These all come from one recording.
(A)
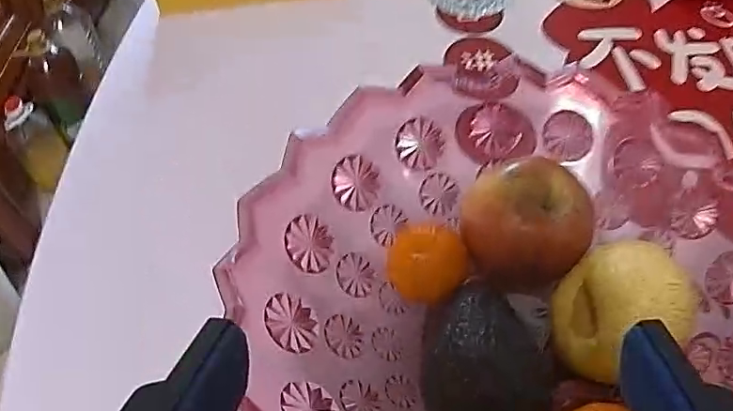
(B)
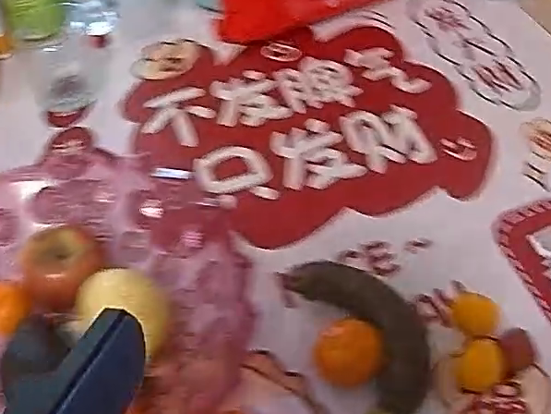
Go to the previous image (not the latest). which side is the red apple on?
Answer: right
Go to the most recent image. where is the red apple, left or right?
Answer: left
